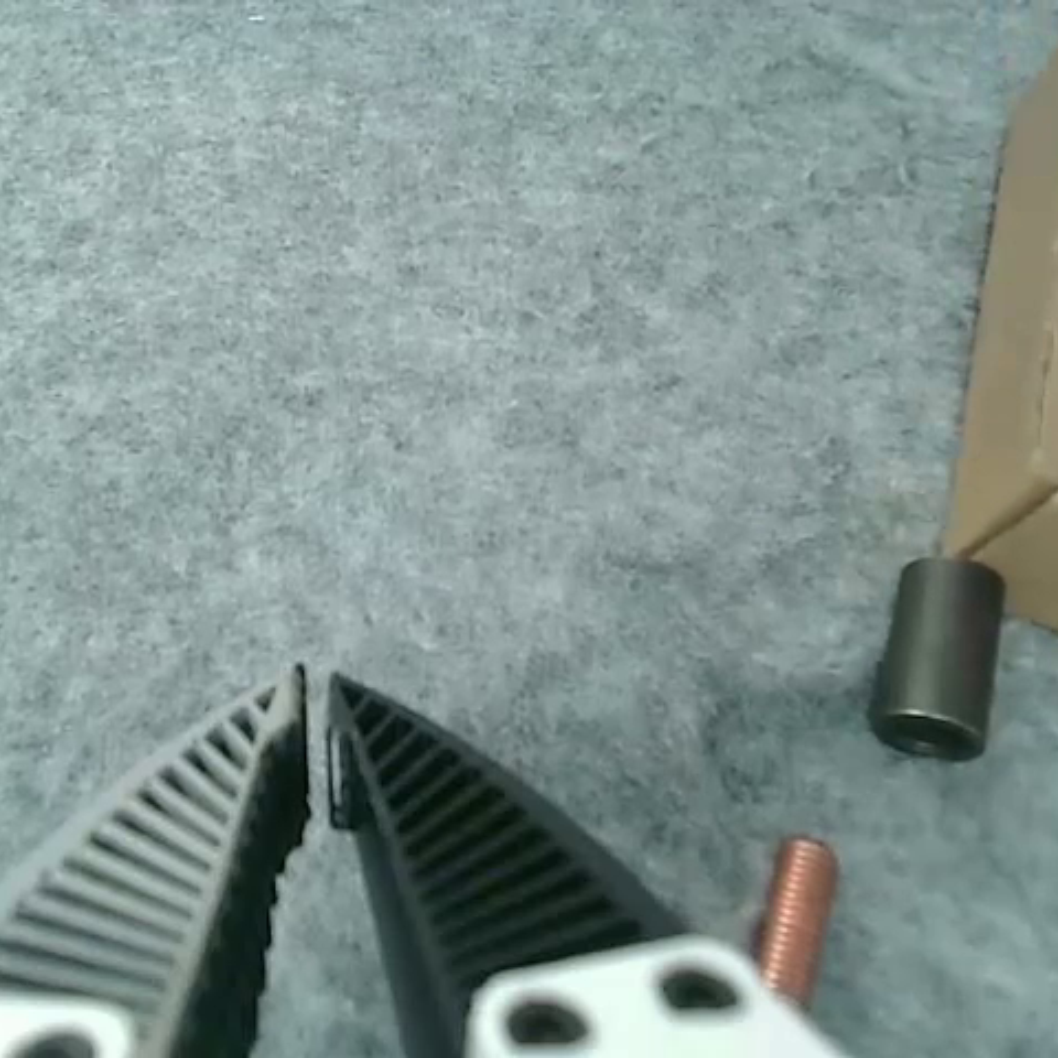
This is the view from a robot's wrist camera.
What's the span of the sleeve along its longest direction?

About 0.036 metres.

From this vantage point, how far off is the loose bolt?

About 0.162 metres.

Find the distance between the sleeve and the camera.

About 0.177 metres.

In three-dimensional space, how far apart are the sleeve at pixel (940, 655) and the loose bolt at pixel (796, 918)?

About 0.054 metres.

